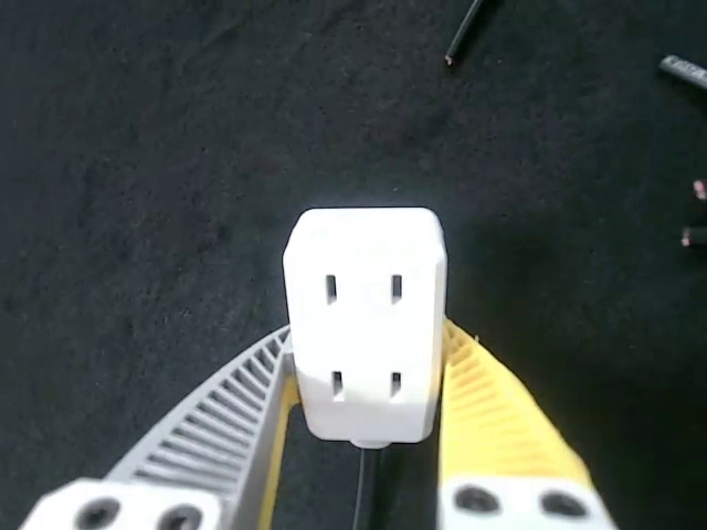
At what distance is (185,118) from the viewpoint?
5.81 inches

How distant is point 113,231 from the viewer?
15.4 centimetres

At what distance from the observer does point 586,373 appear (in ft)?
0.396

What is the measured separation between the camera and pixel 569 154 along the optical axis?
12.1cm

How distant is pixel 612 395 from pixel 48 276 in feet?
0.541

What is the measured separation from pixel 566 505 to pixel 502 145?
3.27 inches

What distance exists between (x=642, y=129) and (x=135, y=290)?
5.61 inches

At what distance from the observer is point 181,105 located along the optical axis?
148 millimetres

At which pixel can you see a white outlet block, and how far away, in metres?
(365,320), 0.098 metres

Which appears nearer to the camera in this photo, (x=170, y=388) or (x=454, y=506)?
(x=454, y=506)

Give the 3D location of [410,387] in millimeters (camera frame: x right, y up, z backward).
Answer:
(14, -26, -103)

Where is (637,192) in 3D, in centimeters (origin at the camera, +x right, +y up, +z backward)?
(6.9, 1.5, -11.7)

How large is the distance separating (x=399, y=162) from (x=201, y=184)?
0.058m

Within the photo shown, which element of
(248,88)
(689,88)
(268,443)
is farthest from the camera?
(248,88)

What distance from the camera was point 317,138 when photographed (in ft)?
0.450

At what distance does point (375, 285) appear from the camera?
94mm

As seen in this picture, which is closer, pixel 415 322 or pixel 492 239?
pixel 415 322

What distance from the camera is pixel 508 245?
12.5 cm
